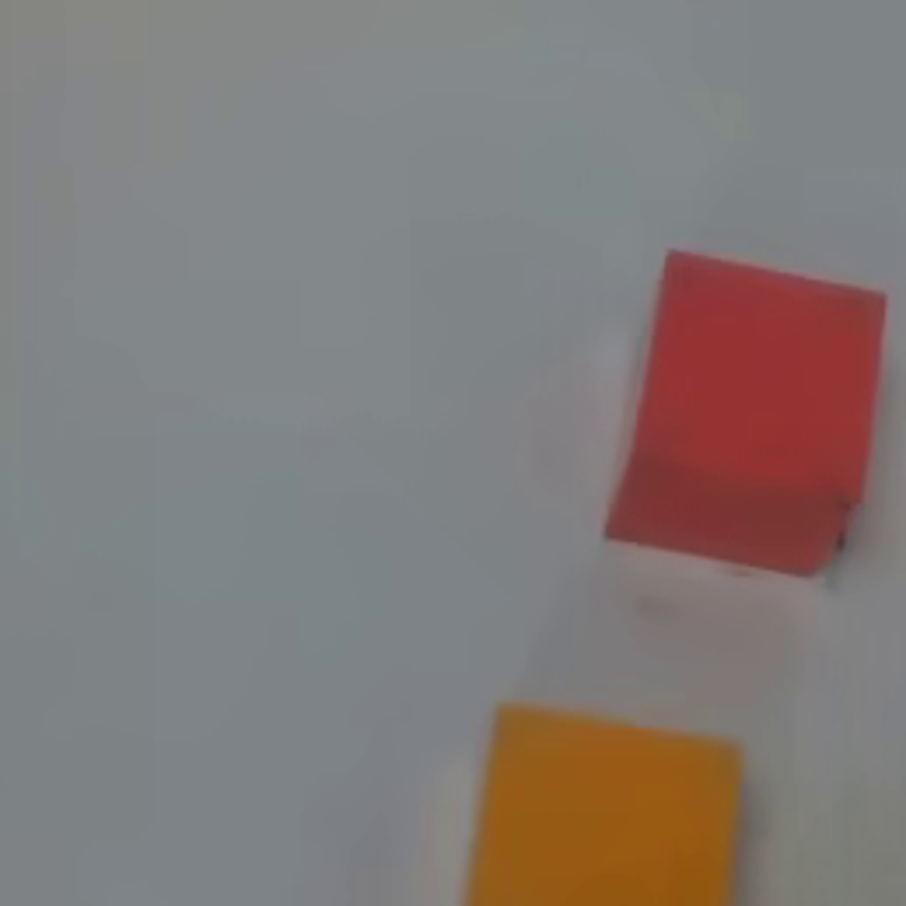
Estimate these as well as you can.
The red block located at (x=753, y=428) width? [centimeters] Approximately 3.9 centimeters.
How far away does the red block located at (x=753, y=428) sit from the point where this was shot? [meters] About 0.356 meters.
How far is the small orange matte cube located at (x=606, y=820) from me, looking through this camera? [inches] Approximately 12.9 inches.
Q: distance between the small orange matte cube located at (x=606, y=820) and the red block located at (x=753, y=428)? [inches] I'd say 2.9 inches.
